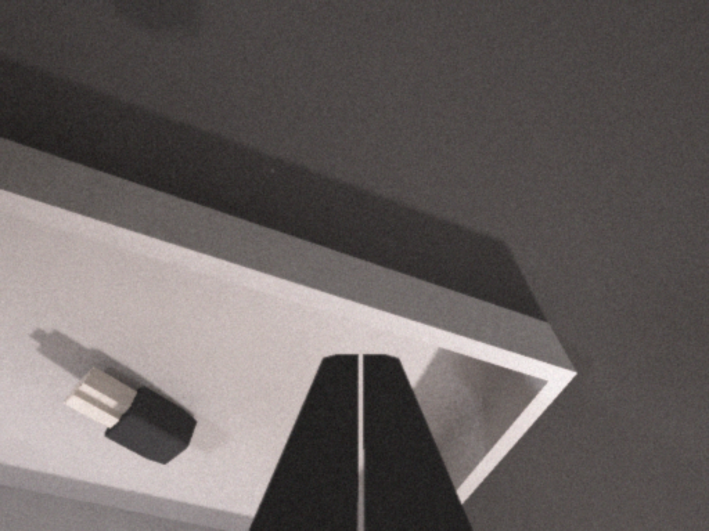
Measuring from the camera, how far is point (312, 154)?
0.110 meters

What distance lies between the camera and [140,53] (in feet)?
0.323

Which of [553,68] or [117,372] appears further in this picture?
[117,372]

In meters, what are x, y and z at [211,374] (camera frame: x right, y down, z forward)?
(-0.044, 0.033, 0.143)

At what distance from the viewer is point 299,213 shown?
4.65 inches

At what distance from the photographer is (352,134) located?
108 mm

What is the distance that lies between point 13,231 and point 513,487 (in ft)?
0.605

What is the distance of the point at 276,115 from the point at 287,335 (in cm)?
6.2

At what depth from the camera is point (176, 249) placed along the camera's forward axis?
10.0 cm

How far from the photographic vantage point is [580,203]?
0.117 meters

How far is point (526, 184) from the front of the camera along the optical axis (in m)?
0.114

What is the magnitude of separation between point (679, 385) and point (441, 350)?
0.081 meters

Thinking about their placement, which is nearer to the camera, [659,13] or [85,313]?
[659,13]

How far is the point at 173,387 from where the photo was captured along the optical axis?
0.146 m

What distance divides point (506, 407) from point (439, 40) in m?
0.099

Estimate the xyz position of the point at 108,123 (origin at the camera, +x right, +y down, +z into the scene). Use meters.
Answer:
(-0.056, -0.032, 0.106)

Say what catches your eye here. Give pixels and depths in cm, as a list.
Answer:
- tray (218, 351): 13.8 cm
- plug (133, 416): 13.5 cm
